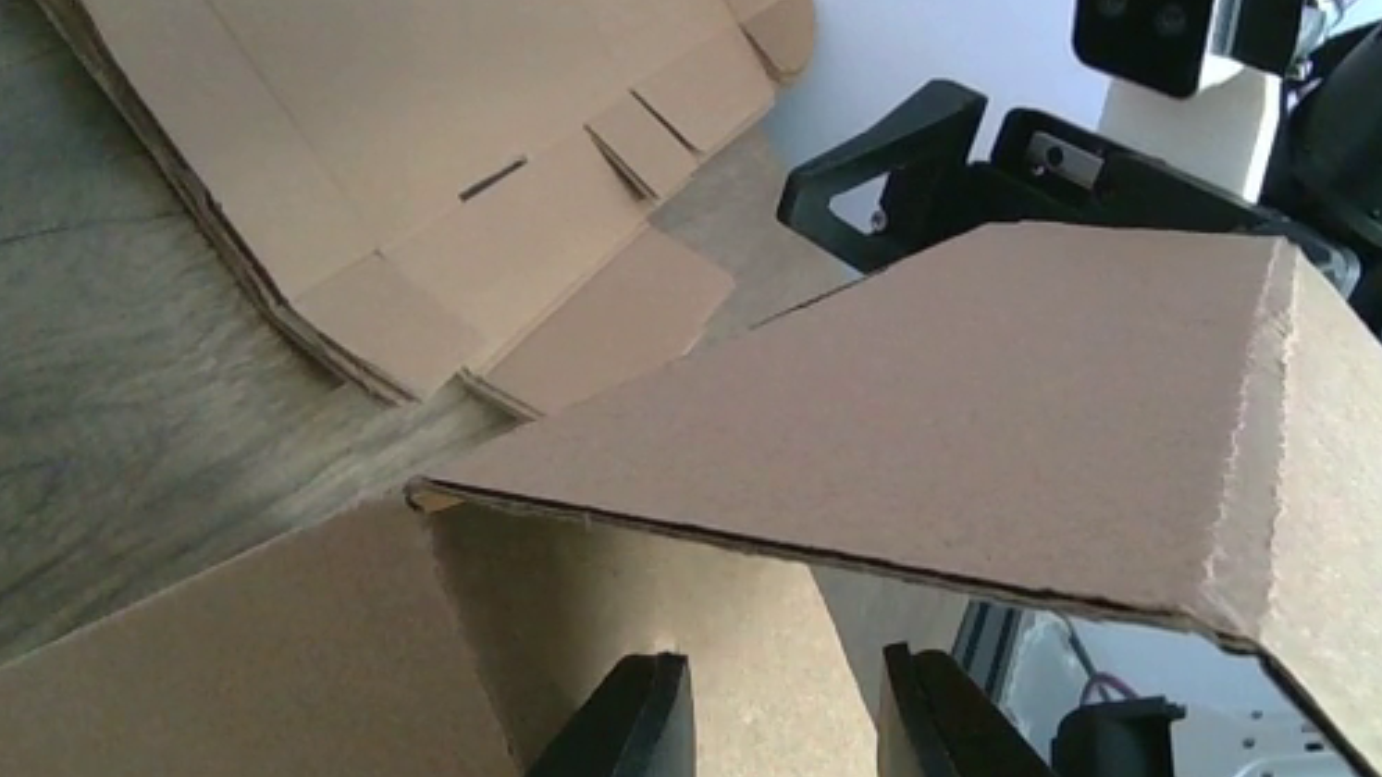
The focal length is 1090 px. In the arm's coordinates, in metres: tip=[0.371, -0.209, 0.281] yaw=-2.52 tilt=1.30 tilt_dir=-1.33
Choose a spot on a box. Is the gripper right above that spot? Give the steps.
Box: at (1153, 428)
Where the gripper would land: (786, 716)
Gap right in the image ≈ 0.006 m
Gap up in the image ≈ 0.019 m
Image right, in the arm's axes = (cos(yaw), sin(yaw)) = (cos(-2.52), sin(-2.52)) = (-0.813, -0.582)
Image up, in the arm's axes = (-sin(yaw), cos(yaw)) = (0.582, -0.813)
Move = gap right × image right + gap up × image up = 0.006 × (-0.813, -0.582) + 0.019 × (0.582, -0.813) = (0.006, -0.019) m
Target = tip + move = (0.371, -0.209) + (0.006, -0.019) = (0.377, -0.228) m
Distance to move = √(0.006² + (-0.019)²) = 0.01992 m
Lined up (within 0.02 m)? 0.01992 < 0.02, so yes
